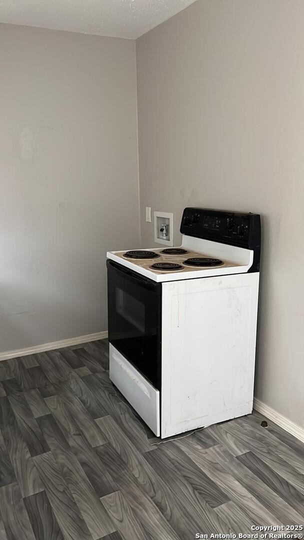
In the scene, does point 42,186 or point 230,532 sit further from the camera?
point 42,186

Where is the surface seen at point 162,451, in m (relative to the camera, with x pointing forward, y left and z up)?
(2.12, -0.05, -0.87)

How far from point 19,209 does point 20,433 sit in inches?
61.0

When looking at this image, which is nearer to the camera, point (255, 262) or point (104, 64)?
point (255, 262)

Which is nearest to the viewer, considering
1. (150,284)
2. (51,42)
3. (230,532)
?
(230,532)

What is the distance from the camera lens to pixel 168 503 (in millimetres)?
1785

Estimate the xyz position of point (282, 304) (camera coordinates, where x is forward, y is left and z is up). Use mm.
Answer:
(2225, -659, -176)

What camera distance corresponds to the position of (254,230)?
2205 mm

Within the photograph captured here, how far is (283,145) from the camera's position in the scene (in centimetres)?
208

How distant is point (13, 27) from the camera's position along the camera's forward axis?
114 inches

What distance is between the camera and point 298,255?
2.08 meters

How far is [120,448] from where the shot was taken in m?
2.14

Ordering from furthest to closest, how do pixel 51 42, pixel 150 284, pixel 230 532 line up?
pixel 51 42 > pixel 150 284 > pixel 230 532

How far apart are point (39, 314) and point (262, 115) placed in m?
2.12

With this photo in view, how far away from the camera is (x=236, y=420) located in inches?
92.2

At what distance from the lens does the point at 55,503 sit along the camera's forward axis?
179 cm

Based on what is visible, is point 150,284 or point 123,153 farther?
point 123,153

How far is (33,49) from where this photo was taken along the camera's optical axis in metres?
2.98

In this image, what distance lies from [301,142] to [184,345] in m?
1.09

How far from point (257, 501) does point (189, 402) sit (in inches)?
22.5

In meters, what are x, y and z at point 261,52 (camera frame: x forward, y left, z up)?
(2.14, -0.53, 1.06)

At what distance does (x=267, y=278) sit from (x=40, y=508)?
58.5 inches

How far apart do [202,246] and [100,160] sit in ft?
3.87
